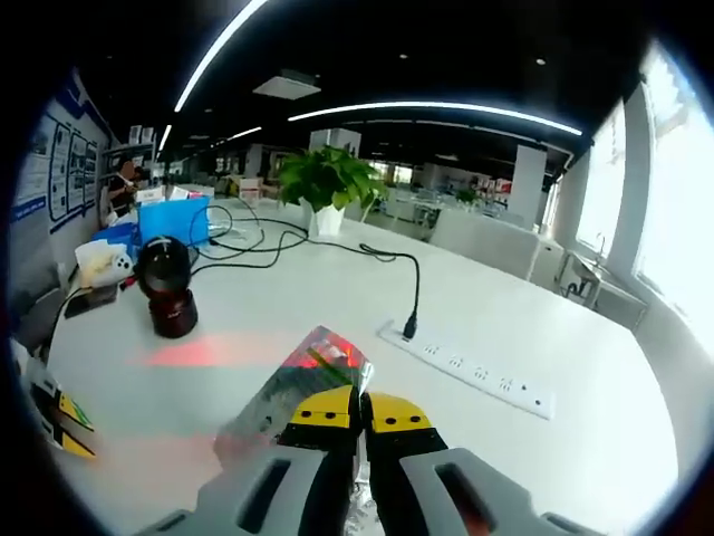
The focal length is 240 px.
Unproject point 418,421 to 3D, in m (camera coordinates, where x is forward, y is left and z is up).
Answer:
(0.075, -0.018, -0.055)

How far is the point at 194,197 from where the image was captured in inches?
19.33

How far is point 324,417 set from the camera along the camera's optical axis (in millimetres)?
76

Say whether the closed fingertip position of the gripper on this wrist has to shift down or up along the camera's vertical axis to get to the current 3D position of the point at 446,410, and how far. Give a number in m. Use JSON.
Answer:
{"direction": "down", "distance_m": 0.099}

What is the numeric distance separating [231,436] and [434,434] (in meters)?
0.20

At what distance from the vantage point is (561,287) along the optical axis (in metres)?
1.82

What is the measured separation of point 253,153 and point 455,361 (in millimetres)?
6338

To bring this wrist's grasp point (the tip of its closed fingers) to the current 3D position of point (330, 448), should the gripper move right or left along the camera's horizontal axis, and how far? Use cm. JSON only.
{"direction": "left", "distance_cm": 2.4}

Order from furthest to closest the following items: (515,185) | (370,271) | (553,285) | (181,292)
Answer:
(515,185) > (553,285) > (370,271) > (181,292)

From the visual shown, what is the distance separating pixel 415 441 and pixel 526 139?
518.0 centimetres

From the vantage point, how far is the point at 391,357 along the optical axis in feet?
1.00

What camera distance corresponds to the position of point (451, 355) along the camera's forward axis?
32.1 centimetres

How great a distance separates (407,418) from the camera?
7.8 cm

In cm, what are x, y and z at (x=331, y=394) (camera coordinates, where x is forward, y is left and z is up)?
(9.3, 1.7, -5.2)

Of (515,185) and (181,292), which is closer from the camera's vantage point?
(181,292)

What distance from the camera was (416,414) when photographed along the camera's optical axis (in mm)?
79

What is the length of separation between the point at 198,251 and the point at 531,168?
207.85 inches

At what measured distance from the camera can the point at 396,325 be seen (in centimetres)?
37.7

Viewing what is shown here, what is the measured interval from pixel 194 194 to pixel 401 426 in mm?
707

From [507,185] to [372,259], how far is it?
519.4 centimetres

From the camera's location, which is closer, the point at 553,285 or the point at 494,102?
the point at 553,285

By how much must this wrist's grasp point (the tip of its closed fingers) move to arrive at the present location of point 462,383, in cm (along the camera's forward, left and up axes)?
(14.3, -10.9, -8.7)

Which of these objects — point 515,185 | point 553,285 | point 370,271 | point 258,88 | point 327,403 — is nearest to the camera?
point 327,403

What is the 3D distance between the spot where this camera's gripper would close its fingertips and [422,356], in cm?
20.5

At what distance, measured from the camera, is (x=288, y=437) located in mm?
63

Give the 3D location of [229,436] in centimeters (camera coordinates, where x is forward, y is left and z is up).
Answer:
(15.1, 13.0, -14.9)
